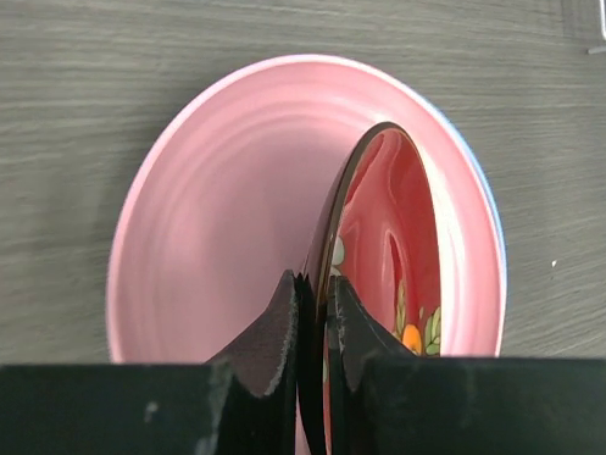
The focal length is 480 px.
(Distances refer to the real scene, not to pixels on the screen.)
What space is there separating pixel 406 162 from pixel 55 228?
0.139 metres

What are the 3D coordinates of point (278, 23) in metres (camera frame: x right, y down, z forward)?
(-0.012, -0.100, 0.234)

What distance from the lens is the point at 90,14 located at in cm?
19.7

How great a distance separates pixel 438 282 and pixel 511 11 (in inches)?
8.18

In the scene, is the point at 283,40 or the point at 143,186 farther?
the point at 283,40

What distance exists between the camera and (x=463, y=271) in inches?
10.00

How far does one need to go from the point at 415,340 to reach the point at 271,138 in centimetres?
11.1

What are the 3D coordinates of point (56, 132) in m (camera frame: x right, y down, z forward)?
(-0.095, -0.037, 0.189)

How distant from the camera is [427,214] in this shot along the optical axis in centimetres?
21.2

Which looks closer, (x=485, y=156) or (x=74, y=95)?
(x=74, y=95)

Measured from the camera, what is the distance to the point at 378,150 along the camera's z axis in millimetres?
176

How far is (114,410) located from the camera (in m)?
0.033

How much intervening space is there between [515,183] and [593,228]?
0.089 meters

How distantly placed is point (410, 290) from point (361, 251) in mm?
43

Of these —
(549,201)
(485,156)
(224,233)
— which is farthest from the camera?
(549,201)

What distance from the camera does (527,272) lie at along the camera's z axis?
0.998 feet

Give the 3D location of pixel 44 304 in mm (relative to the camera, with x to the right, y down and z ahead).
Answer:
(-97, 29, 184)

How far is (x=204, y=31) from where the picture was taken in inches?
8.57

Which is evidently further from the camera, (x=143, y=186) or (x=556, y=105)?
(x=556, y=105)

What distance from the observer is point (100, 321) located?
0.632ft

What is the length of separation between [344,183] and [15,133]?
0.126 metres

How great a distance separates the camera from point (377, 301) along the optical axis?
0.190 meters

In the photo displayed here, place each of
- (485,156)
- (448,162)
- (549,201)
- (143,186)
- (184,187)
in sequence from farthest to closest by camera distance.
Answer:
(549,201) → (485,156) → (448,162) → (184,187) → (143,186)
